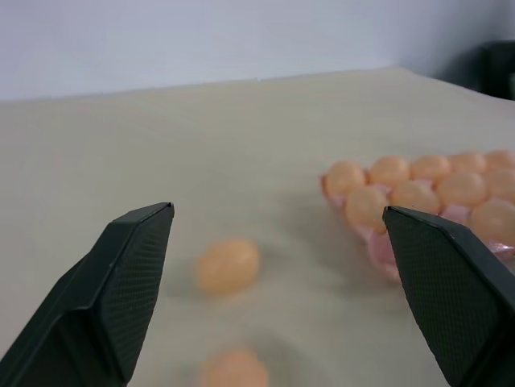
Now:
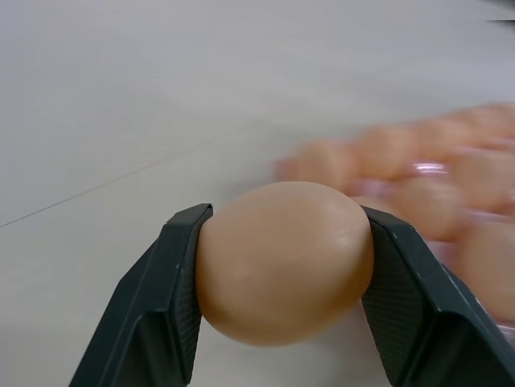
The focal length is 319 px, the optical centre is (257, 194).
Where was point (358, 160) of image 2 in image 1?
[375, 172]
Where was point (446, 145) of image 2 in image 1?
[435, 169]
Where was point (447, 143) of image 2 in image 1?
[435, 168]
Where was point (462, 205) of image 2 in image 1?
[436, 196]
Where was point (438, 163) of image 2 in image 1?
[429, 179]
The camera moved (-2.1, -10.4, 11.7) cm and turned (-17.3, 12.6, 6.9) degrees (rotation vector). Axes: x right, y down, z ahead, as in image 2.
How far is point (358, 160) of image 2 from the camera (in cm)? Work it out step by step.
Same point in image 1: (375, 172)
Lens distortion: small
With the camera's turn undone = (375, 172) rotated by (17.3, -12.6, -6.9) degrees = (296, 63)
Parallax in y = 63 - 160 = -97 px
Pixels from centre = 63 - 194 = -131 px
Depth = (focal length * move down - pixels from centre * move ahead) / parallax = (319 * (-10.4) - (-131) * 11.7) / (-97) = (-3317.6 - (-1532.7)) / (-97) = -1784.9 / (-97) = 18.4 cm
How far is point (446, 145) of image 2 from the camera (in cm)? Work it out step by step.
Same point in image 1: (435, 169)
Lens distortion: small
With the camera's turn undone = (435, 169) rotated by (17.3, -12.6, -6.9) degrees = (352, 56)
Parallax in x = 352 - 446 = -94 px
Pixels from centre = 352 - 257 = 95 px
Depth = (focal length * move right - pixels from centre * move ahead) / parallax = (319 * (-2.1) - 95 * 11.7) / (-94) = (-669.9 - 1111.5) / (-94) = -1781.4 / (-94) = 19.0 cm
